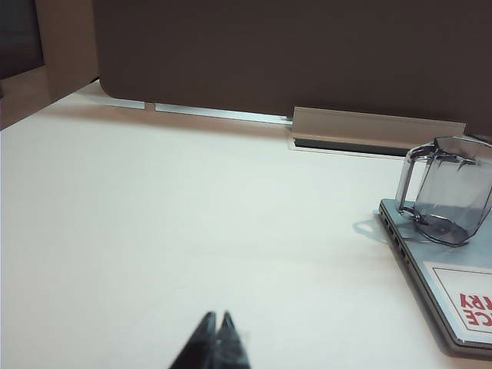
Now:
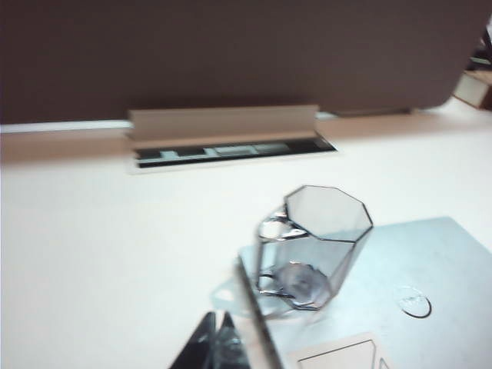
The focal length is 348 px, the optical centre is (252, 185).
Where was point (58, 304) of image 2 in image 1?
[241, 203]
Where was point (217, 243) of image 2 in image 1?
[359, 198]
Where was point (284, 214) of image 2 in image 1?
[434, 145]
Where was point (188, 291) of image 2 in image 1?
[335, 218]
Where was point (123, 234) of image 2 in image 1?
[285, 179]
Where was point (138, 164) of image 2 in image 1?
[296, 145]
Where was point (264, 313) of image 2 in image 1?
[402, 236]
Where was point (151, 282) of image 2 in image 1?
[305, 207]
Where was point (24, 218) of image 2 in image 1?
[218, 159]
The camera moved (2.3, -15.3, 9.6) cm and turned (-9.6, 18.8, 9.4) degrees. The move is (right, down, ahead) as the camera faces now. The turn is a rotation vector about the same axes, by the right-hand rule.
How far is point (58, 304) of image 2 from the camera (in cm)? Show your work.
Same point in image 1: (241, 203)
Lens distortion: small
Corrected for the turn = (241, 203) rotated by (9.6, -18.8, -9.4) degrees = (119, 155)
Parallax in y = 155 - 304 = -149 px
Pixels from centre = 155 - 185 = -30 px
Depth = (focal length * move down - pixels from centre * move ahead) / parallax = (348 * (-15.3) - (-30) * 9.6) / (-149) = (-5324.4 - (-288)) / (-149) = -5036.4 / (-149) = 33.8 cm
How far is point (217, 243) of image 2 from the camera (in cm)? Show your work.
Same point in image 1: (359, 198)
Lens distortion: small
Corrected for the turn = (359, 198) rotated by (9.6, -18.8, -9.4) degrees = (238, 132)
Parallax in y = 132 - 243 = -111 px
Pixels from centre = 132 - 185 = -53 px
Depth = (focal length * move down - pixels from centre * move ahead) / parallax = (348 * (-15.3) - (-53) * 9.6) / (-111) = (-5324.4 - (-508.8)) / (-111) = -4815.6 / (-111) = 43.4 cm
